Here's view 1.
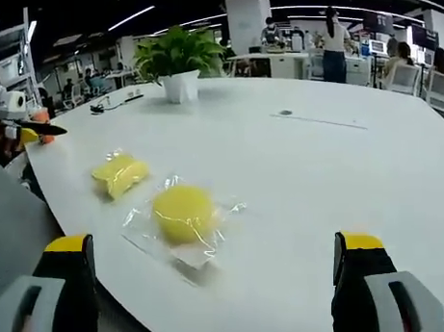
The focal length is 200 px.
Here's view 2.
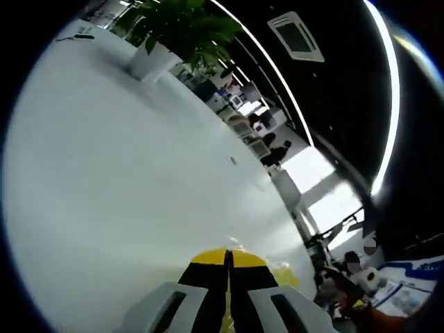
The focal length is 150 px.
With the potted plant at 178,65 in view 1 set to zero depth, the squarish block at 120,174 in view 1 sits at -37.2 cm.
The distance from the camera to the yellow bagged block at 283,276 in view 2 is 23.6 cm.
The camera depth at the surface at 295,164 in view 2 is 552.6 cm.
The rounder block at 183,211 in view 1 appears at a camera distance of 24.4 cm.
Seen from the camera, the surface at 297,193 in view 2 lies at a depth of 167.7 cm.
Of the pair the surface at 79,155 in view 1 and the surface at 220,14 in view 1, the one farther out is the surface at 220,14 in view 1.
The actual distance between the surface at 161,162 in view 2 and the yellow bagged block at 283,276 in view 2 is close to 31.0 cm.
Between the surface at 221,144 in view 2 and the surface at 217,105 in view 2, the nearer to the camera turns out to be the surface at 221,144 in view 2.
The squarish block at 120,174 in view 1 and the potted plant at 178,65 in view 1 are 55.3 cm apart.
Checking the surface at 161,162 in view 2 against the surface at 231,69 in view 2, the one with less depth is the surface at 161,162 in view 2.
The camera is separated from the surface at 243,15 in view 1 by 456.9 cm.
